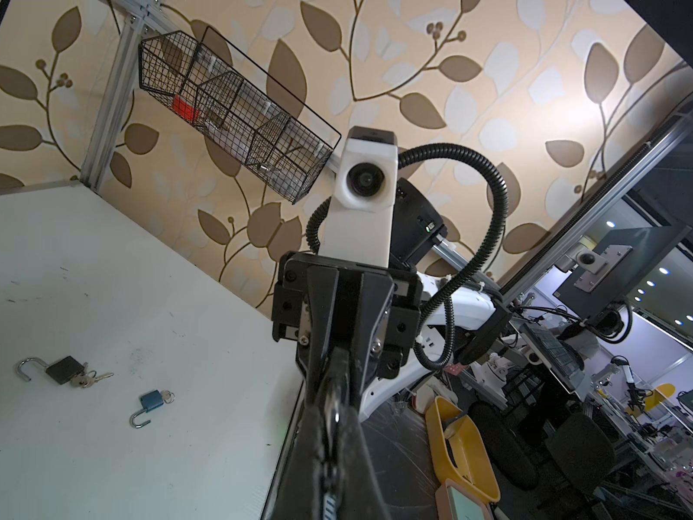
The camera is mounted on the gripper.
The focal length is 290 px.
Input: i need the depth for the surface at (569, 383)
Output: 61.4 centimeters.
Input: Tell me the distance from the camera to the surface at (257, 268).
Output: 80.0 centimeters.
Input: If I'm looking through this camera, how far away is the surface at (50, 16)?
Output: 48.1 centimeters.
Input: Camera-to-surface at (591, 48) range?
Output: 57.7 centimeters.
